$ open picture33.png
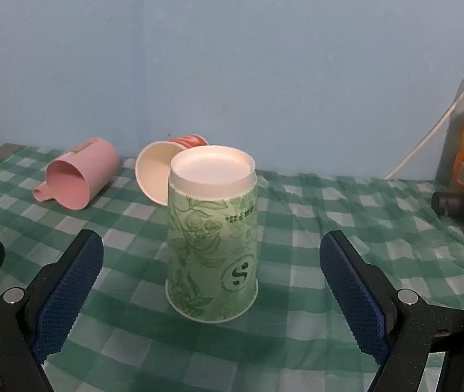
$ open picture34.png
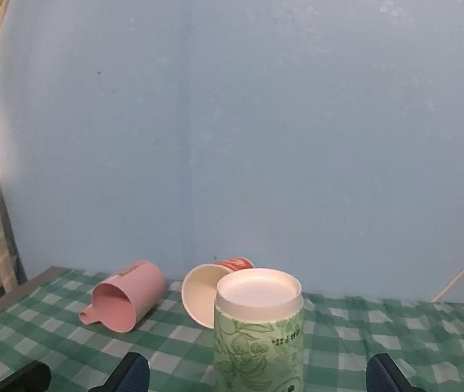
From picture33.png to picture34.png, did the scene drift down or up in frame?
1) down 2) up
1) down

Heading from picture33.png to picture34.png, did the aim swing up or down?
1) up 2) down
1) up

